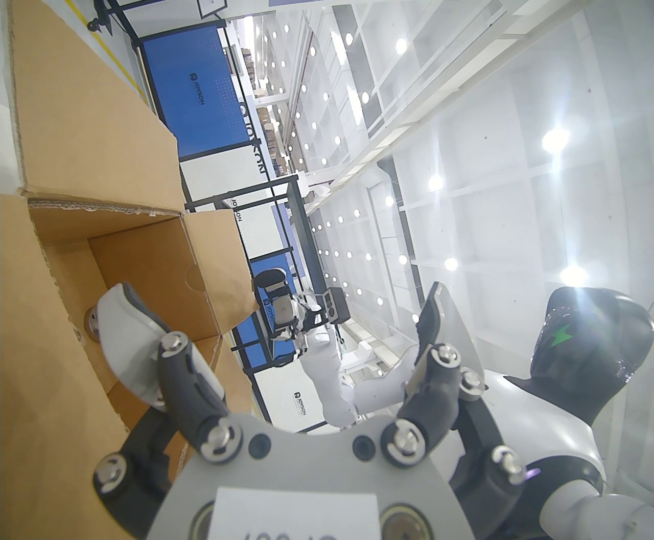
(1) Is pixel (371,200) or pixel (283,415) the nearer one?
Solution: Pixel (283,415).
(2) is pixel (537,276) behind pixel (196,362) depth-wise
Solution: Yep.
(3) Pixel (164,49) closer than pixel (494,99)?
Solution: Yep.
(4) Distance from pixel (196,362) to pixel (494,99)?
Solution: 18 ft.
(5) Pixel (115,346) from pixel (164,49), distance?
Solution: 13 ft.
